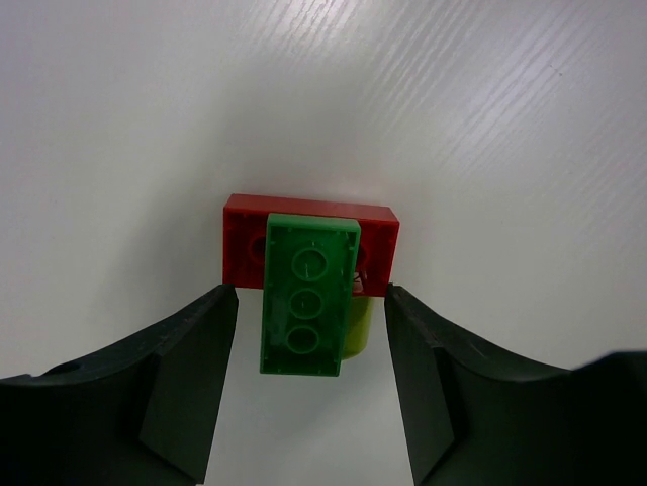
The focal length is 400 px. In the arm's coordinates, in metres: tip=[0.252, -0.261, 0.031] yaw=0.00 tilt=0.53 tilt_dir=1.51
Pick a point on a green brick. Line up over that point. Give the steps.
Green brick: at (310, 250)
Where the gripper would land: (309, 293)
Offset right in the picture ≈ 0.000 m
Offset up in the picture ≈ 0.020 m
Picture right, in the arm's axes = (cos(yaw), sin(yaw)) = (cos(0.00), sin(0.00)) = (1.000, 0.000)
Picture up, in the arm's axes = (-sin(yaw), cos(yaw)) = (0.000, 1.000)
Move = offset right × picture right + offset up × picture up = 0.000 × (1.000, 0.000) + 0.020 × (0.000, 1.000) = (0.000, 0.020) m
Goal = tip + move = (0.252, -0.261) + (0.000, 0.020) = (0.252, -0.241) m
Distance to move = √(0.000² + 0.020²) = 0.02000 m
Already lined up (within 0.02 m)? 0.02000 ≥ 0.02, so no
